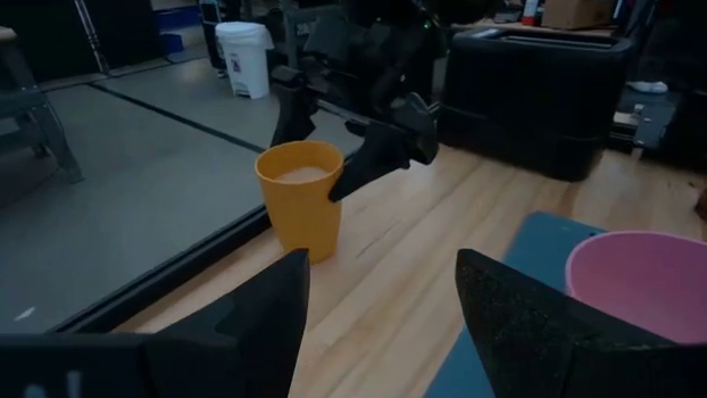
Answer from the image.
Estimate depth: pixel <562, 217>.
16.5 in
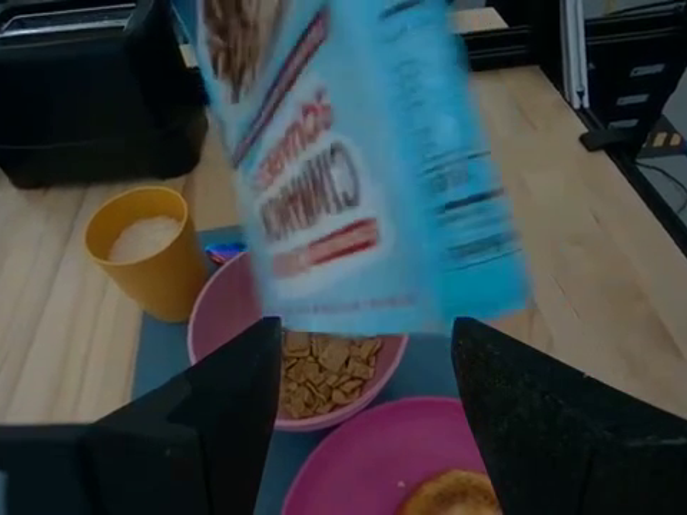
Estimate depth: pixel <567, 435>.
2.6 in
